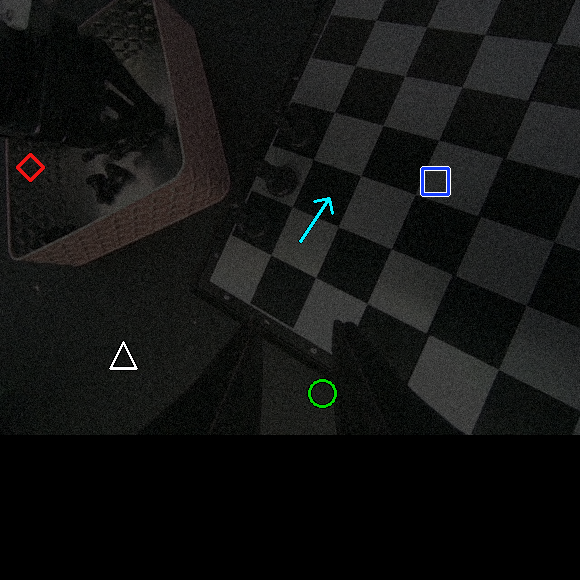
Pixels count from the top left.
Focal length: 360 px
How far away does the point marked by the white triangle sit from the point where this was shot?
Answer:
about 26.4cm
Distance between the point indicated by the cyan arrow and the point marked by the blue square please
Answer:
about 5.8cm
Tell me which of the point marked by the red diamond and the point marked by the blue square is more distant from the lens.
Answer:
the point marked by the red diamond
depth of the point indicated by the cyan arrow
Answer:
about 20.6cm
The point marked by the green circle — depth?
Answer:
about 19.9cm
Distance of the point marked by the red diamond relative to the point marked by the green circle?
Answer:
about 30.3cm
